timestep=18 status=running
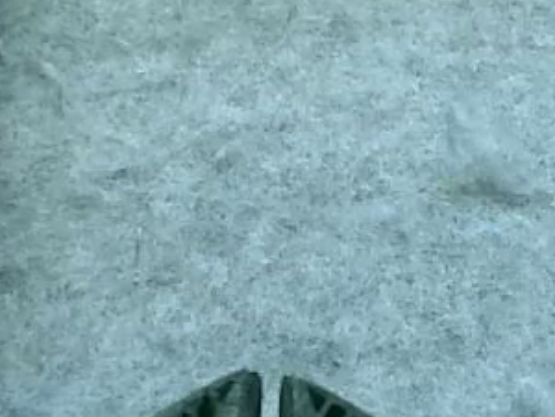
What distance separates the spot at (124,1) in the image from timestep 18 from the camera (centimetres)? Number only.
23.4
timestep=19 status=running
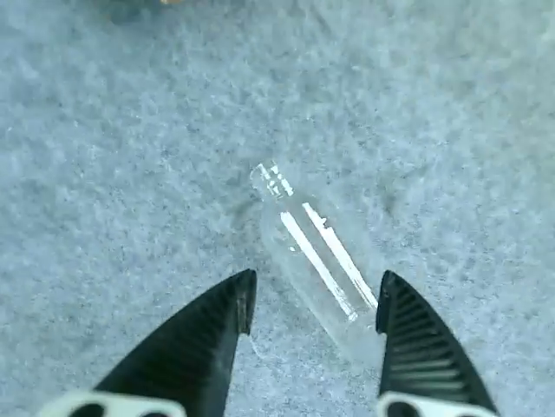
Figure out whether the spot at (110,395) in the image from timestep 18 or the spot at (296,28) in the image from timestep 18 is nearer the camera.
spot at (110,395) in the image from timestep 18
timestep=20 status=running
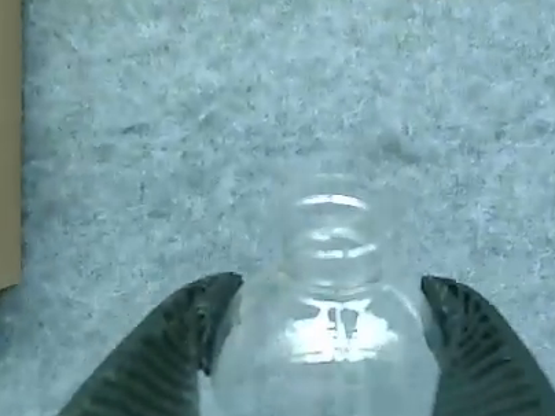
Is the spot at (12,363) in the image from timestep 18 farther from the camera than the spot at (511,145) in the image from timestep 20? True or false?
False.
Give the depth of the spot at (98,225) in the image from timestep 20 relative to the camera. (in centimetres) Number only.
21.4
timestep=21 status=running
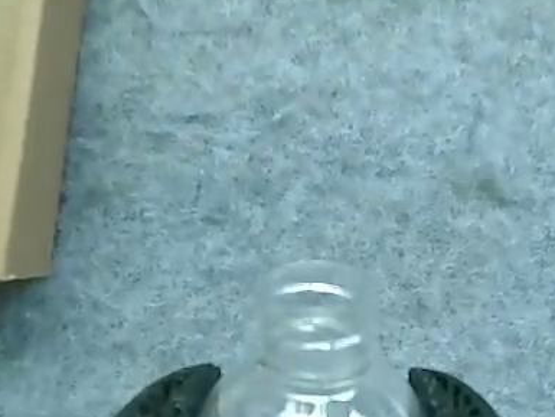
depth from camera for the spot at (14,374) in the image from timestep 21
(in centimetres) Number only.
18.7
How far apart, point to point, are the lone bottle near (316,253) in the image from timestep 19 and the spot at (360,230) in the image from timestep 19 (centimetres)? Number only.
2.6
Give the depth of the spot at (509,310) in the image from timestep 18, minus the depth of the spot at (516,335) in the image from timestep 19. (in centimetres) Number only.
-5.5
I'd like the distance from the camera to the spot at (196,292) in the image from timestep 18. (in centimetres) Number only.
18.9
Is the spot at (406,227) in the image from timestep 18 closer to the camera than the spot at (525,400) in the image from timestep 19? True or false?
True.
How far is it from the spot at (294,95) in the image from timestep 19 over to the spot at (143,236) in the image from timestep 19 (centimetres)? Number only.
9.9
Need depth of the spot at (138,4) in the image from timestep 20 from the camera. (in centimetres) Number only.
21.7
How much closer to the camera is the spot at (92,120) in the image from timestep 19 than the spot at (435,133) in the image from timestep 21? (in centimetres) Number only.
2.9
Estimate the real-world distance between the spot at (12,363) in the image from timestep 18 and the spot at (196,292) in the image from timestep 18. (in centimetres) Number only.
4.1
